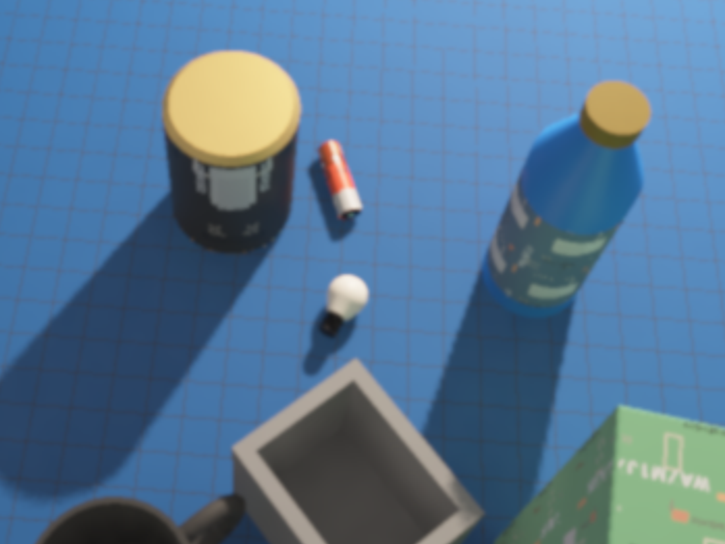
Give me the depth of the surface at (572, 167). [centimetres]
The distance from the camera to the surface at (572, 167) is 53.8cm.
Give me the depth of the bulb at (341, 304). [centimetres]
The distance from the camera to the bulb at (341, 304) is 63.1cm.
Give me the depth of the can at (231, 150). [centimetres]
The distance from the camera to the can at (231, 150) is 56.4cm.
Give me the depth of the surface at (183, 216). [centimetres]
The distance from the camera to the surface at (183, 216) is 63.7cm.
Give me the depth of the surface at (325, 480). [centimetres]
The distance from the camera to the surface at (325, 480) is 60.3cm.
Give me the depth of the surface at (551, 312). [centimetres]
The distance from the camera to the surface at (551, 312) is 65.8cm.
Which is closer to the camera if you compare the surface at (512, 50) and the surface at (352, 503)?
Comparing the surface at (512, 50) with the surface at (352, 503), the nearer to the camera is the surface at (352, 503).
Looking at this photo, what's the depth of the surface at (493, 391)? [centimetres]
The distance from the camera to the surface at (493, 391) is 63.9cm.
